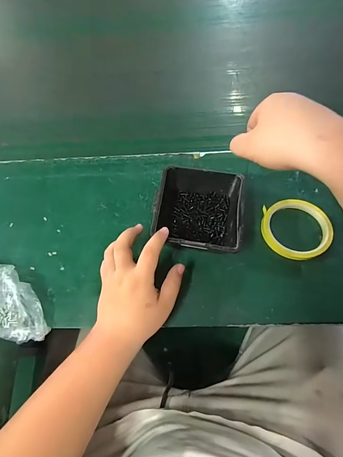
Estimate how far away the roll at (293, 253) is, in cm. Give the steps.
Edges: (260, 229), (333, 229)
Physical span ~ 10.9 cm
Span in the image = 333 - 260 = 73 px
Focal length ~ 290 px
Distance = focal length * physical span / span in the image = 290 * 10.9 / 73 = 43.3 cm
